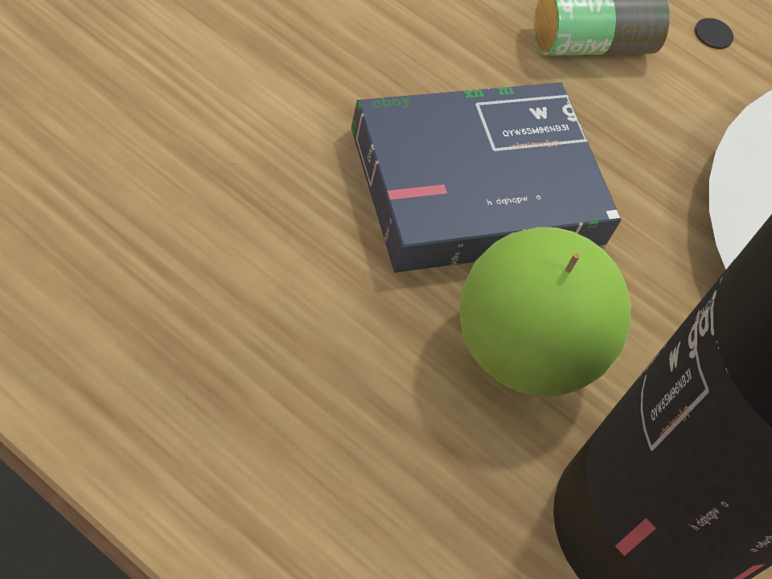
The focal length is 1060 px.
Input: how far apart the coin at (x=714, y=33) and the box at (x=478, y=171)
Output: 194 millimeters
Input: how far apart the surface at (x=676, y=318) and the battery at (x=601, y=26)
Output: 156 millimeters
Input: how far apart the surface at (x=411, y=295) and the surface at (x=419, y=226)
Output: 31 millimeters
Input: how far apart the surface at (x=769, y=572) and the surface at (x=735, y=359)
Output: 178 millimeters
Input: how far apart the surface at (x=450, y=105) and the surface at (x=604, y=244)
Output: 96 millimeters
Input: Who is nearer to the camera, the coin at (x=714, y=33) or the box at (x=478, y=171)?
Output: The box is in front.
